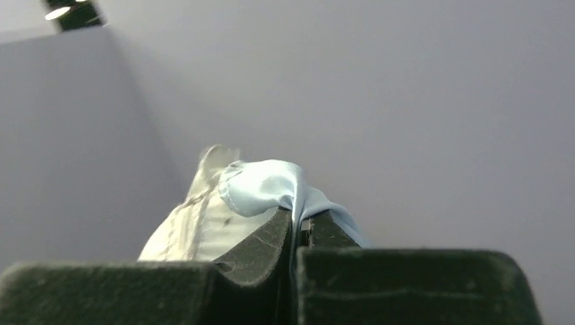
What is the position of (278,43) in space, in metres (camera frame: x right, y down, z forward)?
(-0.014, -0.196, 0.614)

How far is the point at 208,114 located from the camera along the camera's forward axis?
804 mm

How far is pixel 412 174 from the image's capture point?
0.575m

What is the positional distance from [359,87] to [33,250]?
69.0 centimetres

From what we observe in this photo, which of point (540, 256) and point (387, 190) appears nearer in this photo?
point (540, 256)

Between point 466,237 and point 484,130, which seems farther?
point 466,237

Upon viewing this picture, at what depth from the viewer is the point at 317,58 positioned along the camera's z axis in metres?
0.584

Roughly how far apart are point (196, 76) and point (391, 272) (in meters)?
0.788

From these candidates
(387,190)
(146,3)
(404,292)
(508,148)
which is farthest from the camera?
(146,3)

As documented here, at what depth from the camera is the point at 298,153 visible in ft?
2.296

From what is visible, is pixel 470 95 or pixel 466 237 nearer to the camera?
pixel 470 95

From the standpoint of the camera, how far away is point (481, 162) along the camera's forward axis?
50.1cm

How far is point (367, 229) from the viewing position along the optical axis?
68.2 cm

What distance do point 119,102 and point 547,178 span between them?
2.813 feet

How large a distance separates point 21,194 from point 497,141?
2.743 feet

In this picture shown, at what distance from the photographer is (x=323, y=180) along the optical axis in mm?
695

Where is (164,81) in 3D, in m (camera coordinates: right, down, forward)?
(-0.268, -0.180, 0.845)

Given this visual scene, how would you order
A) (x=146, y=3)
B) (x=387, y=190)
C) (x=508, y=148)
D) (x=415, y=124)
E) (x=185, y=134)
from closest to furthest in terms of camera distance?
(x=508, y=148) → (x=415, y=124) → (x=387, y=190) → (x=146, y=3) → (x=185, y=134)

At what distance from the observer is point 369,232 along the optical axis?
0.683 metres

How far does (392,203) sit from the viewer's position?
0.622m

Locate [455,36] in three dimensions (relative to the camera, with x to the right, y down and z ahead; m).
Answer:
(0.214, -0.160, 0.452)

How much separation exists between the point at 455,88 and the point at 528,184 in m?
0.163

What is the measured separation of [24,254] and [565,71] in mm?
932
